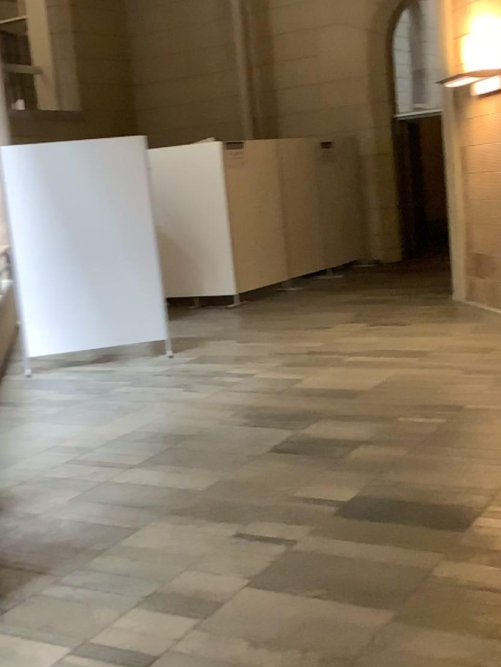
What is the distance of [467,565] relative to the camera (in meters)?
3.55

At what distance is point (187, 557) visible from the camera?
12.7 feet

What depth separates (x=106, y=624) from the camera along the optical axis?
335 centimetres

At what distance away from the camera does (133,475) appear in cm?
490

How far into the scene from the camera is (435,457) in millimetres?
4788

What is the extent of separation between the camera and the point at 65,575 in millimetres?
3804

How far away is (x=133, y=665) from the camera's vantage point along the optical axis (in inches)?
120

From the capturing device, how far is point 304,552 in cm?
382
